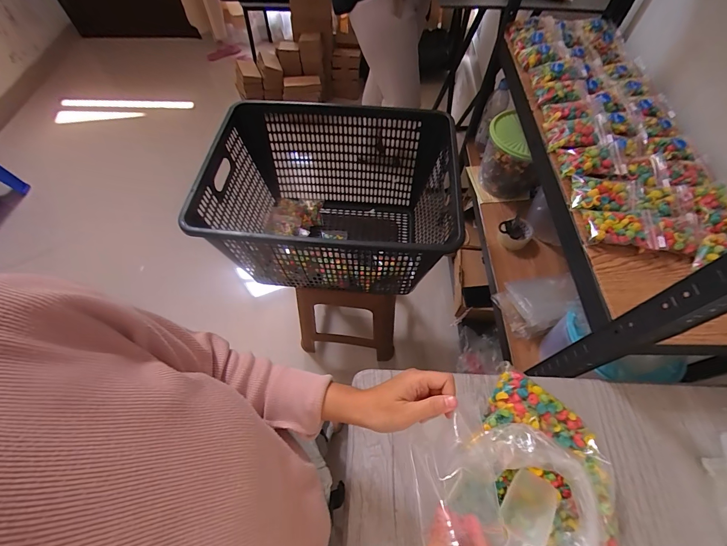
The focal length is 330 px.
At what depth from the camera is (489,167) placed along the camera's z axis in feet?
3.433

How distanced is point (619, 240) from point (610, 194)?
0.323ft

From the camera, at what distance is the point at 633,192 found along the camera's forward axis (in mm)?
592

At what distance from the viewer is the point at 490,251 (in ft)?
3.277

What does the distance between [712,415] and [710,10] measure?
81.0 cm

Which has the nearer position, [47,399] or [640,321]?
[47,399]

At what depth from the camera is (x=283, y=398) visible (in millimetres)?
360

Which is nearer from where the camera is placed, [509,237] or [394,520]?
[394,520]

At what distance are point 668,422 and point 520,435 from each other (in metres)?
0.293

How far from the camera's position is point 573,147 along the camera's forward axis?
2.151 ft

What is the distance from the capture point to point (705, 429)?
49.9 centimetres

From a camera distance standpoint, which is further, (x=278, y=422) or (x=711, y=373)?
(x=711, y=373)

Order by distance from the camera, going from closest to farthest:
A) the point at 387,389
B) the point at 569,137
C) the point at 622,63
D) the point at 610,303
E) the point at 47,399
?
1. the point at 47,399
2. the point at 387,389
3. the point at 610,303
4. the point at 569,137
5. the point at 622,63

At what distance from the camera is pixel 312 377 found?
378 mm

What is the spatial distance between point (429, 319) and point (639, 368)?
1.100 m

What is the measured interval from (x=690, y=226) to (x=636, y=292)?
0.547ft

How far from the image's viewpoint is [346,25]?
2.029 meters

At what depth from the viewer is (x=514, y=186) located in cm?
106.3

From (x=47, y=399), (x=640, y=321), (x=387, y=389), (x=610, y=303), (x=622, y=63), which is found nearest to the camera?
(x=47, y=399)

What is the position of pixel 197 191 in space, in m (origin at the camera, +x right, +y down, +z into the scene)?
(-0.347, -0.172, 0.701)

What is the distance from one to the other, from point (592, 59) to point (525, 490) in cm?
96.2

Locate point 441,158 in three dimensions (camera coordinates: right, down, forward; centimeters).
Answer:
(21.2, -30.9, 90.6)

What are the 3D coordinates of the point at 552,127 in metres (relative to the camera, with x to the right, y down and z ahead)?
(0.389, -0.300, 0.689)
